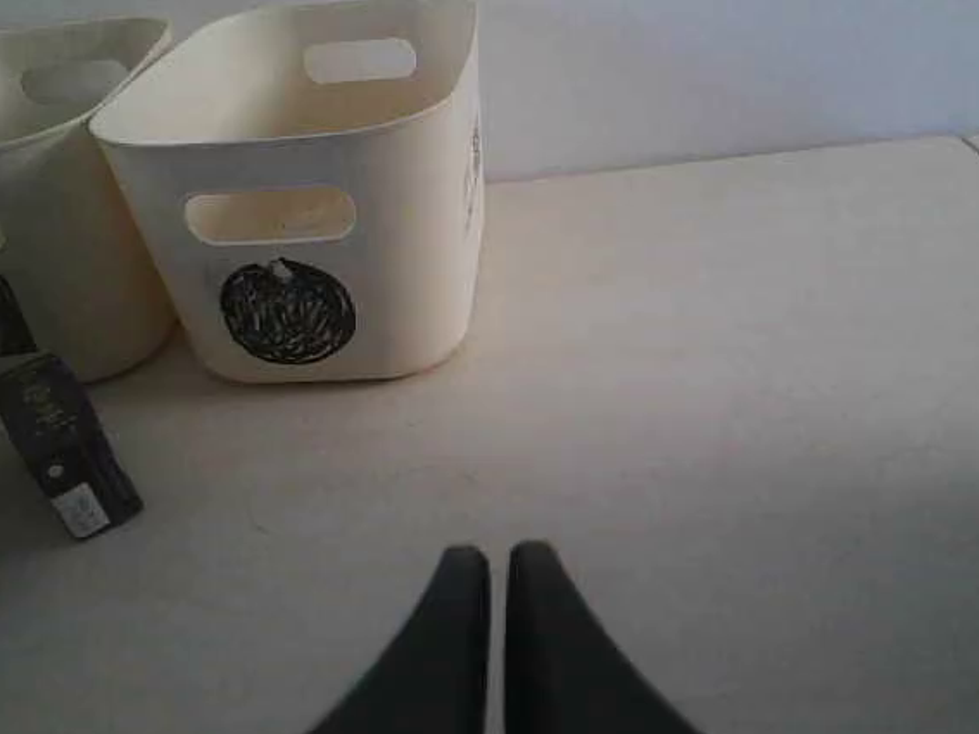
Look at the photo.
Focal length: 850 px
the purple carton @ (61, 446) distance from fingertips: 31.5 cm.
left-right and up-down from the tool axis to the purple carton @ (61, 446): Left 18.8 cm / down 8.5 cm.
